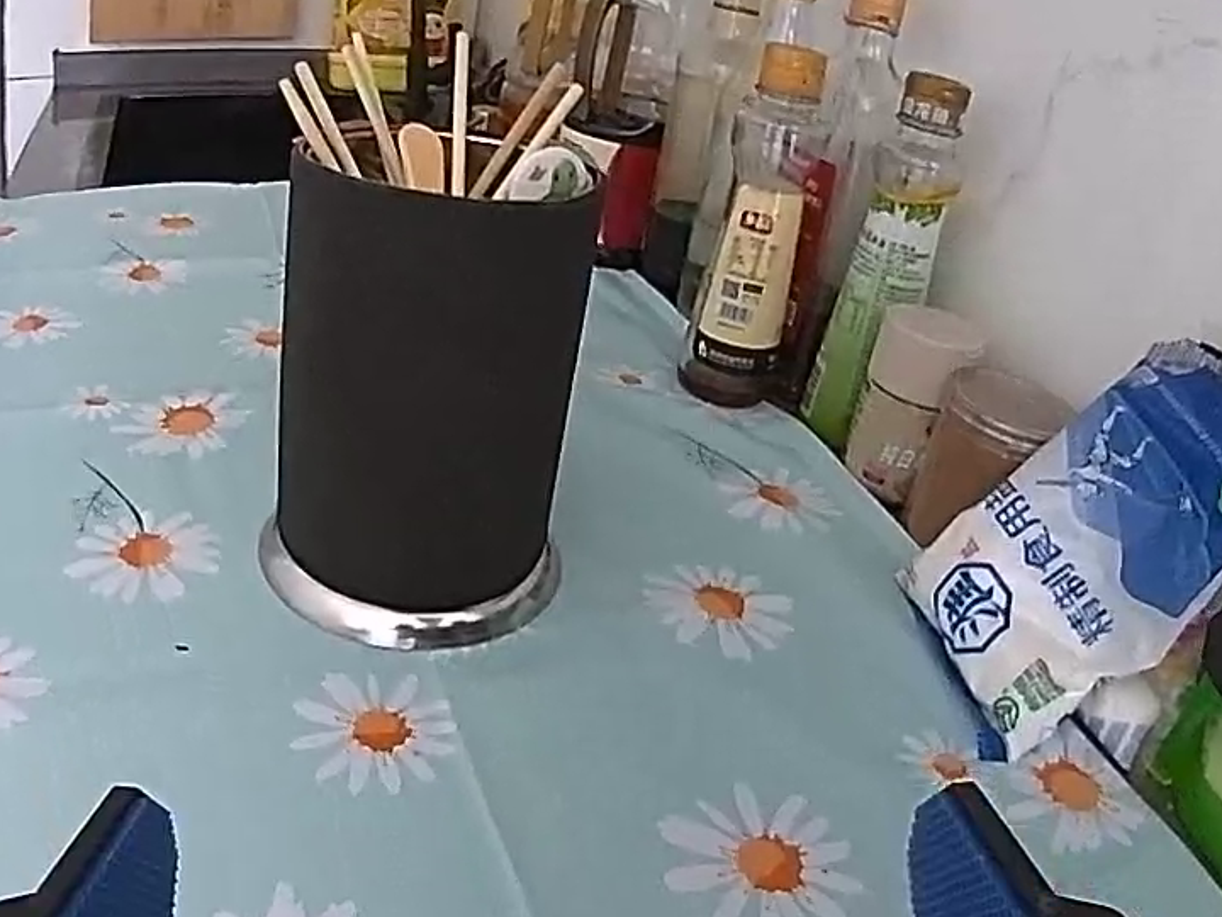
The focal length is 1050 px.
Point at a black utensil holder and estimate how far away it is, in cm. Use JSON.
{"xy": [437, 316], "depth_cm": 31.6}
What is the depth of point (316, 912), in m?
0.276
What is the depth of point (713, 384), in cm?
57.6
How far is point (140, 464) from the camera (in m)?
0.449
